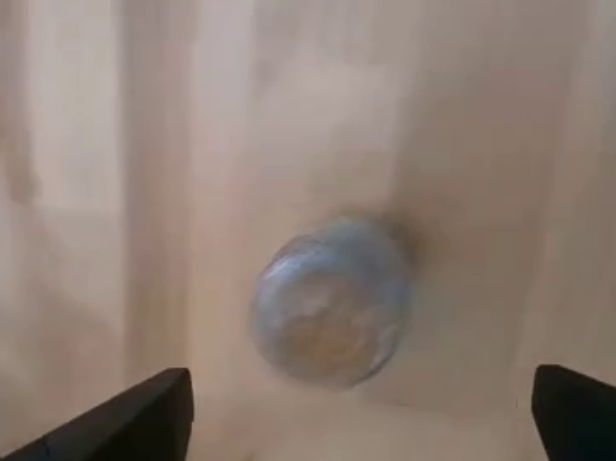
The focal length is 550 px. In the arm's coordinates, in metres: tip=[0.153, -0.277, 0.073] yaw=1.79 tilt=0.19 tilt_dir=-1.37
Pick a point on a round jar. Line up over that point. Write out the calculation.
Round jar: at (333, 305)
Going straight down, the gripper lands at: (365, 348)
Offset right in the image: about -0.008 m
Offset up in the image: about 0.010 m
Image right, in the arm's axes = (cos(yaw), sin(yaw)) = (cos(1.79), sin(1.79)) = (-0.217, 0.976)
Image up, in the arm's axes = (-sin(yaw), cos(yaw)) = (-0.976, -0.217)
Move = offset right * image right + offset up * image up = -0.008 * (-0.217, 0.976) + 0.010 * (-0.976, -0.217) = (-0.008, -0.010) m
Goal = tip + move = (0.153, -0.277) + (-0.008, -0.010) = (0.145, -0.287) m
Length of the move = sqrt((-0.008)^2 + (-0.010)^2) = 0.013 m
Lined up before moving (within 0.02 m)? 0.013 < 0.02, so yes
